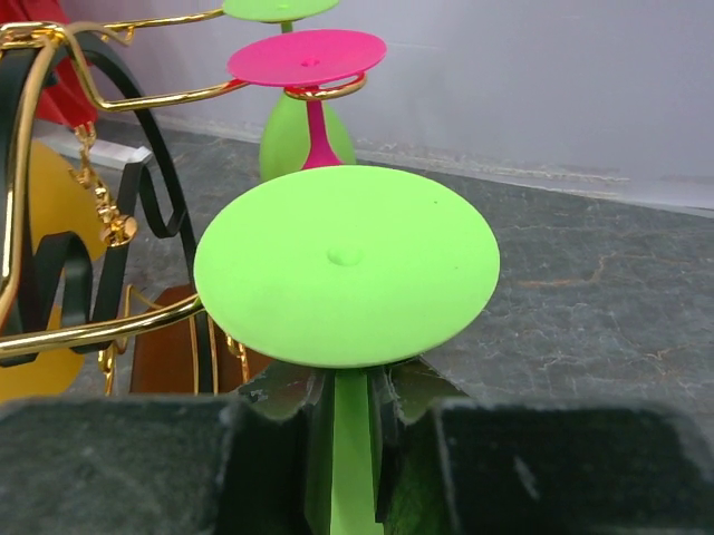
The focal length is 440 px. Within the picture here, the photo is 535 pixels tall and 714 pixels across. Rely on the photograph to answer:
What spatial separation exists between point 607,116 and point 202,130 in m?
0.54

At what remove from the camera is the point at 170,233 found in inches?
12.48

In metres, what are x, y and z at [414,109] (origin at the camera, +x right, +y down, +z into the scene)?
(0.070, -0.194, 0.530)

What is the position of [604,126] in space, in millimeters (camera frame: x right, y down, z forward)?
(282, -162, 492)

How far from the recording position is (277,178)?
12.7cm

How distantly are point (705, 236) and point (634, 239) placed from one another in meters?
0.08

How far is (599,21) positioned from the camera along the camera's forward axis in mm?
417

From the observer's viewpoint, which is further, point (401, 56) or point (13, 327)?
point (401, 56)

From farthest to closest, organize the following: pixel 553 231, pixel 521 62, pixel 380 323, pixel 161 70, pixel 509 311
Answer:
pixel 161 70 → pixel 553 231 → pixel 521 62 → pixel 509 311 → pixel 380 323

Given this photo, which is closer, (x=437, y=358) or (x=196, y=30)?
(x=437, y=358)

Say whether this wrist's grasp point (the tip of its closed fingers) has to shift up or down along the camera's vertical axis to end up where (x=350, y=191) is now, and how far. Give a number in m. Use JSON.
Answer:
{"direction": "up", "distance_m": 0.039}

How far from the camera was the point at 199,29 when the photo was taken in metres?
0.54

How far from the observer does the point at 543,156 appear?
53.5 centimetres

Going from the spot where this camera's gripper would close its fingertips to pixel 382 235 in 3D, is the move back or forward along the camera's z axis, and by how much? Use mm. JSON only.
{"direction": "back", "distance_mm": 39}

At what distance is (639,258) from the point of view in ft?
1.54

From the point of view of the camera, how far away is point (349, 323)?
93 millimetres

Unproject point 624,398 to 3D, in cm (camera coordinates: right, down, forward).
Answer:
(22.6, 11.0, 36.5)

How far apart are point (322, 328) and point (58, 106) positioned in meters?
0.57

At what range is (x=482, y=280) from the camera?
0.10 m

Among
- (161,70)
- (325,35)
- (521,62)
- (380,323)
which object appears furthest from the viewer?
(161,70)

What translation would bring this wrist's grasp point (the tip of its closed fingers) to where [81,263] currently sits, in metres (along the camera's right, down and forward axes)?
(-0.106, -0.019, 0.021)

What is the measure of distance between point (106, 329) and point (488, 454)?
138mm

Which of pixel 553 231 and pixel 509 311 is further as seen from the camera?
pixel 553 231

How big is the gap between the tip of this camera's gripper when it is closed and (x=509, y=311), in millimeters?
316

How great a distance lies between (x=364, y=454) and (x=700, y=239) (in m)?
0.55

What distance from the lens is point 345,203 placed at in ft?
0.39
